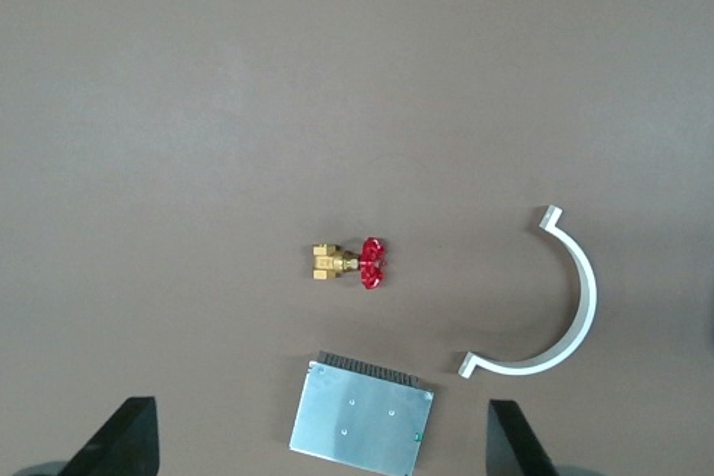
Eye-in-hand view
If the goal is to get the white curved plastic clamp at (x=575, y=334) nearer the photo's vertical midline, should I tap its right or left side?
A. right
B. left
A.
Before grasping, the arm should get the white curved plastic clamp at (x=575, y=334) into the image centre. Should the camera yaw right or left?
A. right
B. left
A.
